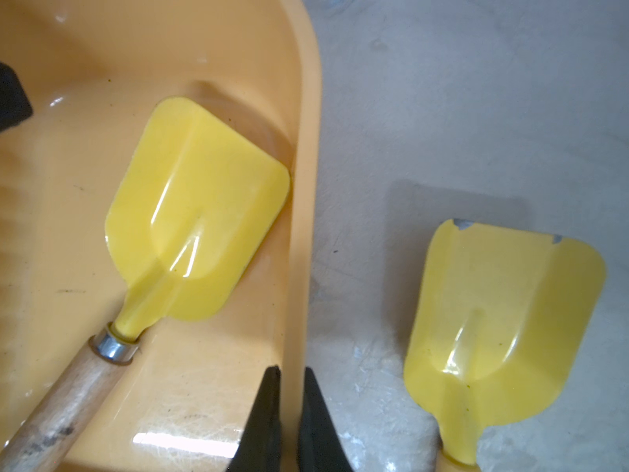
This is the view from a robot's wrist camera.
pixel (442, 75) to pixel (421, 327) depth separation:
2.3 centimeters
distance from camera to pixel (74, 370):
10.7 centimeters
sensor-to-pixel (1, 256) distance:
11.6 centimeters
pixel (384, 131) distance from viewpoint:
14.8 centimeters
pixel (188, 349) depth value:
12.8 centimeters
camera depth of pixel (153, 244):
11.7 centimeters
